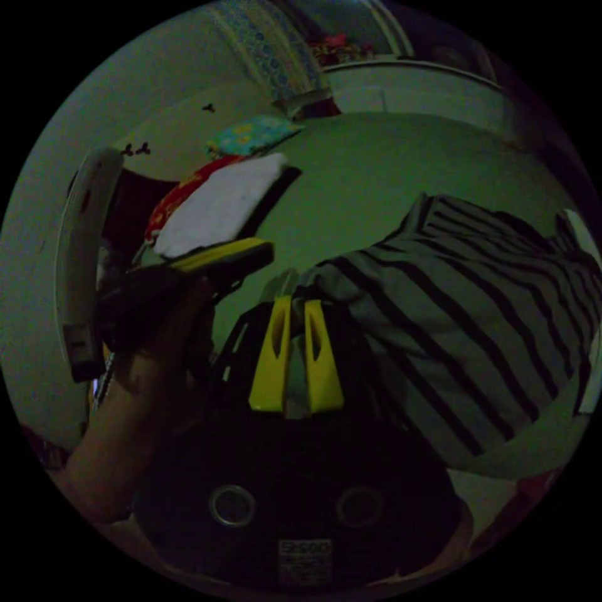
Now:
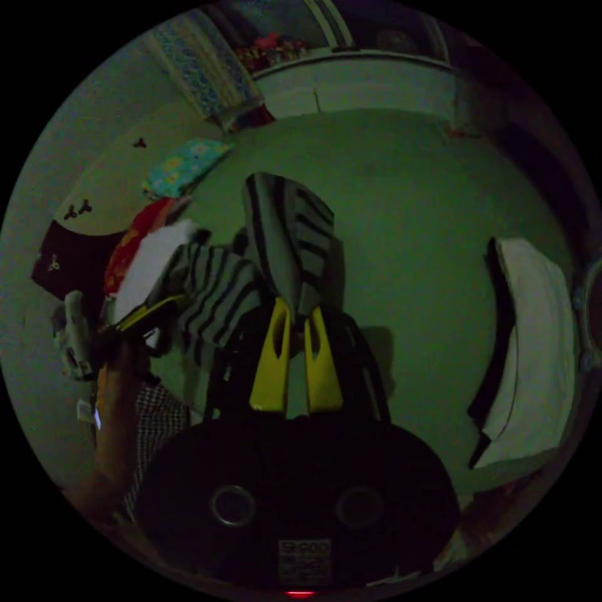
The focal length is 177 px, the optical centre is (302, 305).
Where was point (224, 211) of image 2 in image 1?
[313, 159]
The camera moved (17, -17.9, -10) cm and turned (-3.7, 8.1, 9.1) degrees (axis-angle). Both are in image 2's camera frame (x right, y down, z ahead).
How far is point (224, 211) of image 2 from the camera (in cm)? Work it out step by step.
In image 1: (313, 159)
Lens distortion: too large to triangulate
Estimated depth ≈ 53.7 cm
